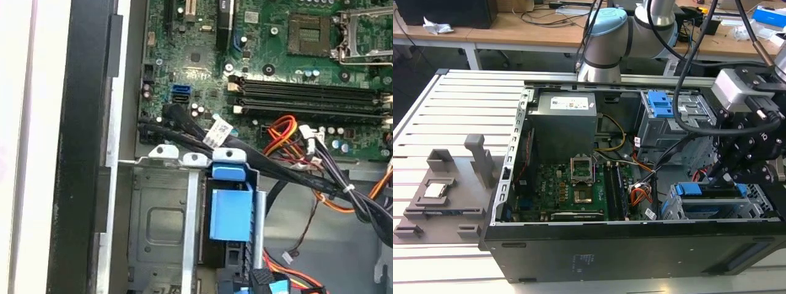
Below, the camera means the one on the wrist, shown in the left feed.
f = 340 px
depth from camera for the low silver cage at [164, 229]
Use mm. No need to be exact.
=> 325
Which sits further from the lens, the spot at pixel [136, 229] or the spot at pixel [92, 113]?
=> spot at pixel [136, 229]
Give the depth of the spot at pixel [385, 223] relative to the camera. Use mm. No need to be exact.
=> 233
Between the spot at pixel [317, 36] and the spot at pixel [69, 275], which is at greater depth?
=> spot at pixel [317, 36]
If I'm looking through this camera, how far away is the spot at pixel [179, 73]? Use mm. No need to be exact.
=> 322
What depth does the camera see the spot at pixel [348, 152] at? Use mm. No need to be exact.
=> 313
